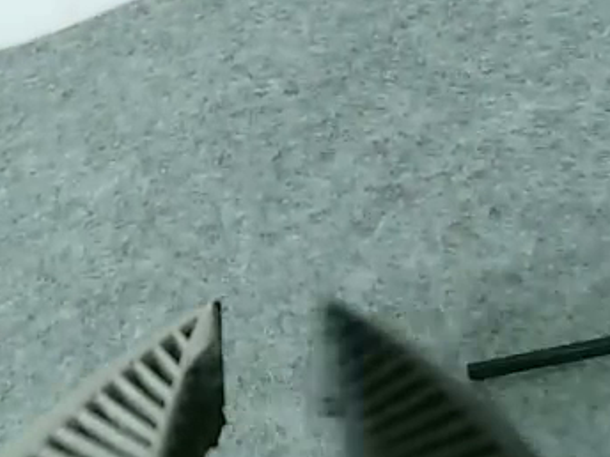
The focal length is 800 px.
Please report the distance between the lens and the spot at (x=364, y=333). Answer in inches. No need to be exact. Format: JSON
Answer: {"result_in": 5}
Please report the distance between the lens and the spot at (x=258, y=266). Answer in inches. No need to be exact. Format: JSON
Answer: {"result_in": 11}
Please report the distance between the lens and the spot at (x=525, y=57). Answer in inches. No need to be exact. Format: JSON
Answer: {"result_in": 12}
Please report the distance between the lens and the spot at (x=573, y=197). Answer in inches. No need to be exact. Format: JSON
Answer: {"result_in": 10}
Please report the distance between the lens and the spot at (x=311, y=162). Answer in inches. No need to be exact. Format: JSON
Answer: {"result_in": 12}
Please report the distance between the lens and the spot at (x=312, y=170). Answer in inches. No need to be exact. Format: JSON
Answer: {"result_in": 11}
